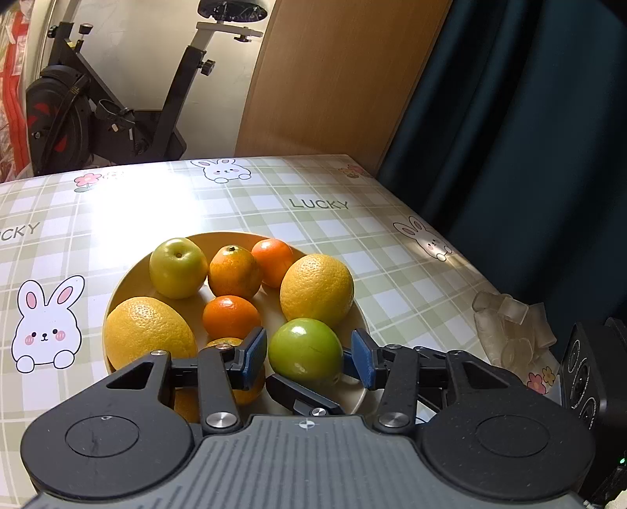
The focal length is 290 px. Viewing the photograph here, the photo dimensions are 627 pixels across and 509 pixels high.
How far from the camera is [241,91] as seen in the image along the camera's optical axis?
1118 mm

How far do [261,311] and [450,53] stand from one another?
0.563 m

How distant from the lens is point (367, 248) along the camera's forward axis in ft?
1.141

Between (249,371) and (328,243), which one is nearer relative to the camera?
(249,371)

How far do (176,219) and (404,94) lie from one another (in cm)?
48.3

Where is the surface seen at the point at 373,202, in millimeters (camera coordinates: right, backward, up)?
(103, -445, 97)

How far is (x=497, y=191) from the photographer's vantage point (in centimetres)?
37.9

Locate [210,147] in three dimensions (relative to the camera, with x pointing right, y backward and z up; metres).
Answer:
(-0.440, -1.208, 0.531)

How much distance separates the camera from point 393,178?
0.595 m

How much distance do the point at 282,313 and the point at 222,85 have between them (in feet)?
3.893

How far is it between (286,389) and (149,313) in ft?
0.282

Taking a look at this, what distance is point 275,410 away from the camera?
0.574 feet

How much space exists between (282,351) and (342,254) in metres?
0.188

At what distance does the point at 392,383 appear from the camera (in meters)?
0.078

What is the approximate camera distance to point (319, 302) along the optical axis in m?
0.198

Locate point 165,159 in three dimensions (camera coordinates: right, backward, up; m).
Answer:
(-0.488, -0.883, 0.363)

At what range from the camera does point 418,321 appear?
0.921 feet

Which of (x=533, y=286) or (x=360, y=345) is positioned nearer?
(x=360, y=345)

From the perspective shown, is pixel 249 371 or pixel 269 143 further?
pixel 269 143

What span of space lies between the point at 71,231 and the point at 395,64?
1.904 ft

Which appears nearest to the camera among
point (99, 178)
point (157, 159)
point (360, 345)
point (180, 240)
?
point (360, 345)

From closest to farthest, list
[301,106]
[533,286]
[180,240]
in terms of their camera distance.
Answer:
1. [180,240]
2. [533,286]
3. [301,106]

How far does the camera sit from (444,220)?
0.500 meters
